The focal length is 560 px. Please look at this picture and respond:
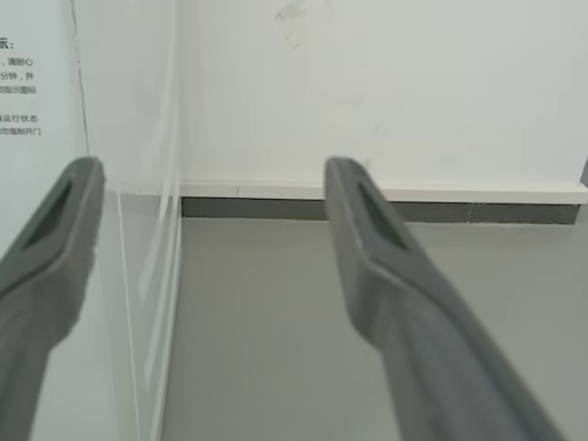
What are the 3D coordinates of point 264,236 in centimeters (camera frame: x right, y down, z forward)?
(-5.3, 2.7, 98.5)

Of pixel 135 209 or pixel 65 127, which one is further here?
pixel 135 209

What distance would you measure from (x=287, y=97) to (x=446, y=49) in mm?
249

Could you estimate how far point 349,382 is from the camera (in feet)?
2.461

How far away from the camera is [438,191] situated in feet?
3.275

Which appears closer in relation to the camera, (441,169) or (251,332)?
(251,332)

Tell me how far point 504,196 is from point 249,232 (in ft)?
1.420

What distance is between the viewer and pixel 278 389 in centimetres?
73.4

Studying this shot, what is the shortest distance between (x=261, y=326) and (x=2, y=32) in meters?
0.649

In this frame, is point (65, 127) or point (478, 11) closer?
point (65, 127)

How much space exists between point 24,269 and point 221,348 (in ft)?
2.362

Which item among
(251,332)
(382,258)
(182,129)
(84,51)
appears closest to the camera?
(382,258)

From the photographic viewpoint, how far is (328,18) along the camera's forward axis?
0.825 metres

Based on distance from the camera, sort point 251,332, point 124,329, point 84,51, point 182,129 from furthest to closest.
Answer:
point 182,129 → point 251,332 → point 124,329 → point 84,51

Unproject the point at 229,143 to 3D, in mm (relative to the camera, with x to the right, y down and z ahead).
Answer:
(-109, -130, 936)

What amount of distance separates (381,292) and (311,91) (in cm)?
83.0

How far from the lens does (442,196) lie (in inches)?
39.46

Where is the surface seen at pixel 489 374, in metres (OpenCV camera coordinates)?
(0.023, 0.018, 0.075)

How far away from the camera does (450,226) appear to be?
1.041 metres

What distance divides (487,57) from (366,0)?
0.208m

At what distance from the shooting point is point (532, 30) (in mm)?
861

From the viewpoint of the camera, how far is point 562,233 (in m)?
1.046

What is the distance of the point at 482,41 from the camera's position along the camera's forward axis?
86.4 centimetres
